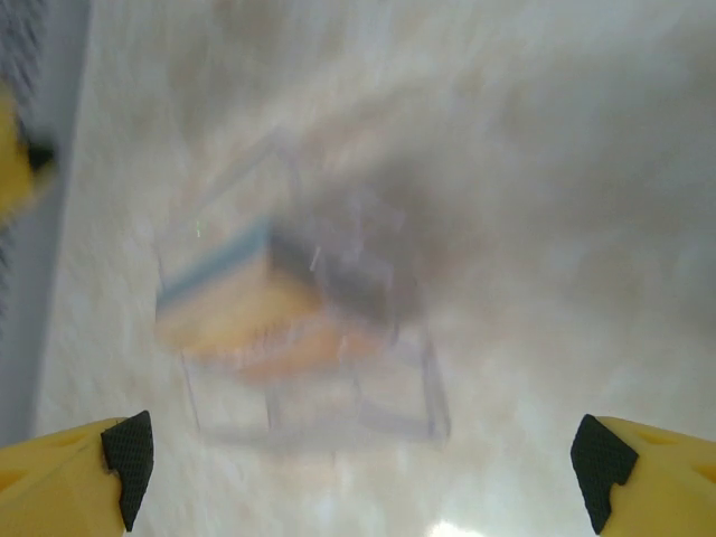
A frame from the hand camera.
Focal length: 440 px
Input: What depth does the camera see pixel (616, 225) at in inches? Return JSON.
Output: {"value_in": 5.5}
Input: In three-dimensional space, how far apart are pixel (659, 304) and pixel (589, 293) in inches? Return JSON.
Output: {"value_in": 0.8}
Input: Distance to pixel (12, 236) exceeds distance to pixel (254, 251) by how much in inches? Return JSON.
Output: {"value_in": 17.0}
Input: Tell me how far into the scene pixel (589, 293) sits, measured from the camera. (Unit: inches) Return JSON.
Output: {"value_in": 5.7}
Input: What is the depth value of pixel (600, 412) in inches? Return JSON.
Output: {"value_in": 5.4}
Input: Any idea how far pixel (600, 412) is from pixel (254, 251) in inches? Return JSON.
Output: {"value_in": 4.8}
